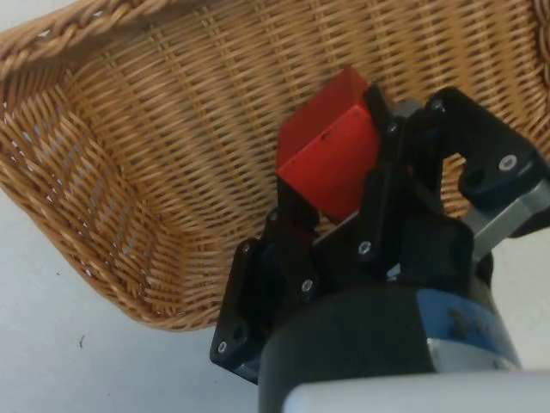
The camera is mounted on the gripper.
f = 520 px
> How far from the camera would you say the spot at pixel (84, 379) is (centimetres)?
43.8 centimetres or so.
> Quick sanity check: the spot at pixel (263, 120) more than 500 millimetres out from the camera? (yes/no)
no
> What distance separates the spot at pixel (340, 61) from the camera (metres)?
Approximately 0.274 metres.
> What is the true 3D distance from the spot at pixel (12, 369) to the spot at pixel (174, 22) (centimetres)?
Somewhere around 32.4 centimetres.
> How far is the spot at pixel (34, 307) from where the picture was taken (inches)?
Approximately 15.3 inches.
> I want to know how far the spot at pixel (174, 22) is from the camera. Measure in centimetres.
It's 25.8 centimetres away.
